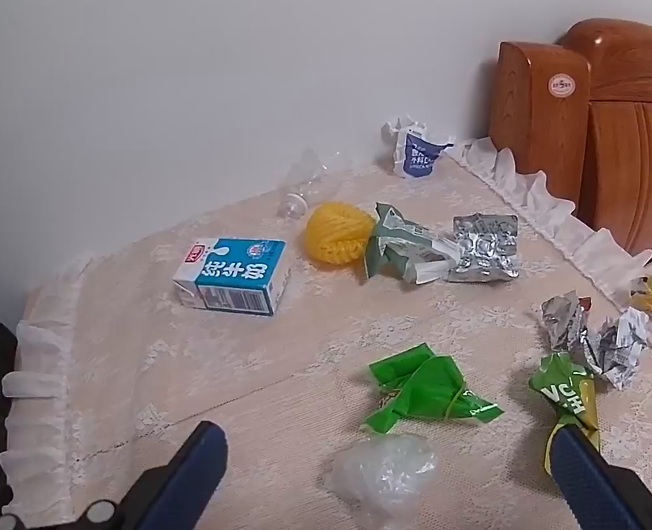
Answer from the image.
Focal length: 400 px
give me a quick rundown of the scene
An open gripper faces a pinkish-beige lace cloth with ruffled edges, scattered with crumpled wrappers, foil and clear plastic. A blue and white carton and a yellow ball of yarn sit among them. Behind is a plain pale wall, with polished brown wood furniture at the upper right.
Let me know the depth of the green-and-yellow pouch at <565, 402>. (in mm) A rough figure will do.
I'd say 235 millimeters.
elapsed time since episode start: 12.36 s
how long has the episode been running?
It has been running for 12.36 s.
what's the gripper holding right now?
Nothing, the jaws are open.
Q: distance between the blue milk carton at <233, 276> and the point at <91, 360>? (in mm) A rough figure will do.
approx 189 millimeters
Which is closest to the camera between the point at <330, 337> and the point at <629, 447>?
The point at <629, 447>.
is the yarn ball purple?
No, it's yellow.
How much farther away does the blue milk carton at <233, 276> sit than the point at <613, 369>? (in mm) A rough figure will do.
My estimate is 122 millimeters.
